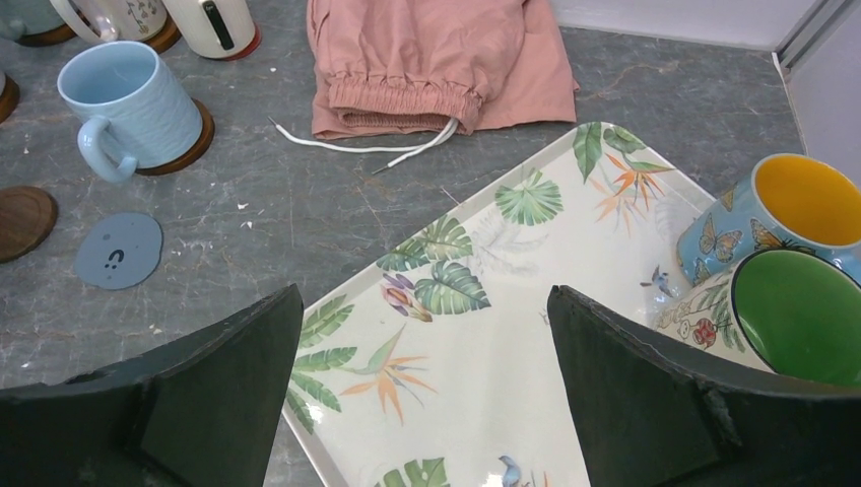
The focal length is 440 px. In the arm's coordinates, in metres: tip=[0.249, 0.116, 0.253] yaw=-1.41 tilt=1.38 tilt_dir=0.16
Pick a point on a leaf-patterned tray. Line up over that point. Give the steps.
Leaf-patterned tray: pixel (425, 406)
Going straight down, the gripper lands at: (426, 402)
Gap right in the image ≈ 0.000 m
Gap up in the image ≈ -0.003 m
Image right, in the arm's axes = (cos(yaw), sin(yaw)) = (cos(-1.41), sin(-1.41)) = (0.160, -0.987)
Image up, in the arm's axes = (-sin(yaw), cos(yaw)) = (0.987, 0.160)
Move = gap right · image right + gap up · image up = 0.000 · (0.160, -0.987) + (-0.003) · (0.987, 0.160) = (-0.003, 0.000) m
Target = tip + move = (0.249, 0.116) + (-0.003, 0.000) = (0.246, 0.116) m
Distance to move = √((-0.003)² + 0.000²) = 0.003 m
Already lined up (within 0.02 m)? 0.003 < 0.02, so yes
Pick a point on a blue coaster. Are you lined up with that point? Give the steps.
Blue coaster: pixel (118, 258)
Going straight down, the gripper lands at: (426, 402)
Gap right in the image ≈ -0.303 m
Gap up in the image ≈ 0.133 m
Image right, in the arm's axes = (cos(yaw), sin(yaw)) = (cos(-1.41), sin(-1.41)) = (0.160, -0.987)
Image up, in the arm's axes = (-sin(yaw), cos(yaw)) = (0.987, 0.160)
Move = gap right · image right + gap up · image up = -0.303 · (0.160, -0.987) + 0.133 · (0.987, 0.160) = (0.083, 0.320) m
Target = tip + move = (0.249, 0.116) + (0.083, 0.320) = (0.332, 0.436) m
Distance to move = √(0.083² + 0.320²) = 0.331 m
Lined up (within 0.02 m)? 0.331 ≥ 0.02, so no
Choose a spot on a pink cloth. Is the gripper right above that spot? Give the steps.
Pink cloth: pixel (425, 61)
Going straight down, the gripper lands at: (426, 402)
Gap right in the image ≈ -0.002 m
Gap up in the image ≈ 0.342 m
Image right, in the arm's axes = (cos(yaw), sin(yaw)) = (cos(-1.41), sin(-1.41)) = (0.160, -0.987)
Image up, in the arm's axes = (-sin(yaw), cos(yaw)) = (0.987, 0.160)
Move = gap right · image right + gap up · image up = -0.002 · (0.160, -0.987) + 0.342 · (0.987, 0.160) = (0.337, 0.057) m
Target = tip + move = (0.249, 0.116) + (0.337, 0.057) = (0.586, 0.173) m
Distance to move = √(0.337² + 0.057²) = 0.342 m
Lined up (within 0.02 m)? 0.342 ≥ 0.02, so no
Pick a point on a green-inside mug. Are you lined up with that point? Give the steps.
Green-inside mug: pixel (770, 315)
Going straight down, the gripper lands at: (426, 402)
Gap right in the image ≈ 0.283 m
Gap up in the image ≈ 0.064 m
Image right, in the arm's axes = (cos(yaw), sin(yaw)) = (cos(-1.41), sin(-1.41)) = (0.160, -0.987)
Image up, in the arm's axes = (-sin(yaw), cos(yaw)) = (0.987, 0.160)
Move = gap right · image right + gap up · image up = 0.283 · (0.160, -0.987) + 0.064 · (0.987, 0.160) = (0.108, -0.269) m
Target = tip + move = (0.249, 0.116) + (0.108, -0.269) = (0.357, -0.153) m
Distance to move = √(0.108² + (-0.269)²) = 0.290 m
Lined up (within 0.02 m)? 0.290 ≥ 0.02, so no
